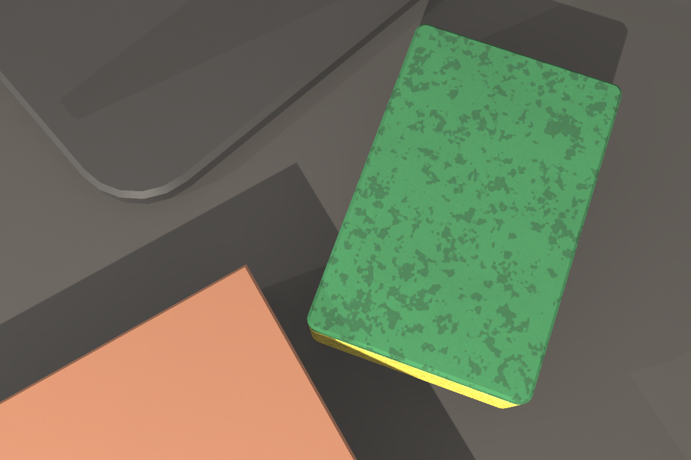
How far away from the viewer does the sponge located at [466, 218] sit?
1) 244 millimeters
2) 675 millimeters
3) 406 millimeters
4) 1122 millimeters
1)
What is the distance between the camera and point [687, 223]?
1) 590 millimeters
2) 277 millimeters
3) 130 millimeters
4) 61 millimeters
2)
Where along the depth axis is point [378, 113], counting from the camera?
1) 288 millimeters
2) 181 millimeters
1)
